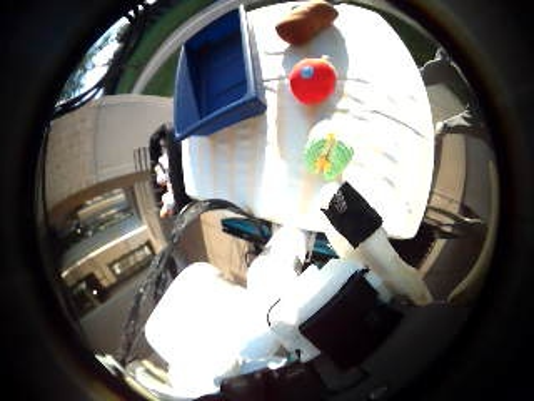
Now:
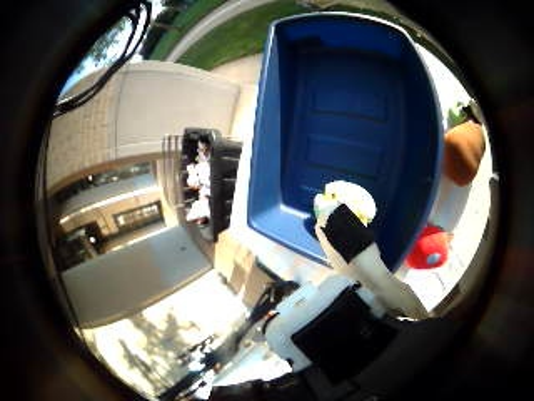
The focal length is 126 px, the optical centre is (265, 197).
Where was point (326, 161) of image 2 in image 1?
[219, 91]
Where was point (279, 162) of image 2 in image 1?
[195, 106]
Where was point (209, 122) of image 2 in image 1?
hidden
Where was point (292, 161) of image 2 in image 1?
[204, 104]
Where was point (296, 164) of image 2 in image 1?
[206, 104]
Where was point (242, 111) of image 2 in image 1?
hidden
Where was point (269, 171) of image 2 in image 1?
[187, 109]
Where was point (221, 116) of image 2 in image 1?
hidden
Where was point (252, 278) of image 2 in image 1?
hidden
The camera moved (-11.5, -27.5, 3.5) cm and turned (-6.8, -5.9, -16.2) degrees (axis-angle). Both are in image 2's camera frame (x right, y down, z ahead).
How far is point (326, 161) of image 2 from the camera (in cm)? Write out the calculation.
Match in image 1: (219, 91)
Lens distortion: too large to triangulate
Depth by eye ≈ 20.1 cm
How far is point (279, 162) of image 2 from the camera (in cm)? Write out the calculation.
Match in image 1: (195, 106)
Lens distortion: too large to triangulate
Depth by eye ≈ 23.0 cm
